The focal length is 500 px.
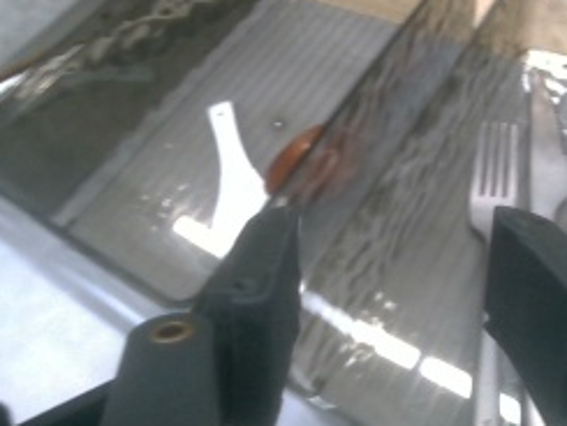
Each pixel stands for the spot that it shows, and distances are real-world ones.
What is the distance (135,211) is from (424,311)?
0.178 m

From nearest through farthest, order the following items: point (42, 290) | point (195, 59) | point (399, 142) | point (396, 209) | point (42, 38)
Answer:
point (399, 142)
point (396, 209)
point (42, 290)
point (195, 59)
point (42, 38)

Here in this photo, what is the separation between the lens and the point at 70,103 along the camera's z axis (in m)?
0.296

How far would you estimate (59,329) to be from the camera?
0.934 feet

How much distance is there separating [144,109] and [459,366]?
0.247 m

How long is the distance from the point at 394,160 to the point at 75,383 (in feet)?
0.637

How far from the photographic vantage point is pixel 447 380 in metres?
0.218

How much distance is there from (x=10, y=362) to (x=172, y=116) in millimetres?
170

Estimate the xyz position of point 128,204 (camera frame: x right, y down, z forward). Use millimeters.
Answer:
(-91, -5, 315)

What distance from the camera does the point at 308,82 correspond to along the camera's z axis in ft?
1.095

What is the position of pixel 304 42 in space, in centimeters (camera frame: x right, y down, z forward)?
(1.5, -12.0, 35.4)

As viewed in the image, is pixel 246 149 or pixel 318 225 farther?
pixel 246 149

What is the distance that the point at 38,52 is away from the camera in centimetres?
41.7

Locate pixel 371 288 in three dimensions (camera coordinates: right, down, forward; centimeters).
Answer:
(4.3, 3.6, 24.0)

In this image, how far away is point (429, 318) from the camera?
23.5cm

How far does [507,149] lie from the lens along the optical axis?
0.890 ft

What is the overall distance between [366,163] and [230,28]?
170mm

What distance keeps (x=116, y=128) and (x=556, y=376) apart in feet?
1.000

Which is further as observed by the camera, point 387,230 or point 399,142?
point 387,230

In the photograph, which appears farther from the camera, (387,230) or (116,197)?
(116,197)

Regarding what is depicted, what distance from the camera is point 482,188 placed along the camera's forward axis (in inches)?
10.34

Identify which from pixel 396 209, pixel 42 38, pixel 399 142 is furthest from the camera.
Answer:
pixel 42 38

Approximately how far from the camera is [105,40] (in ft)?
0.979
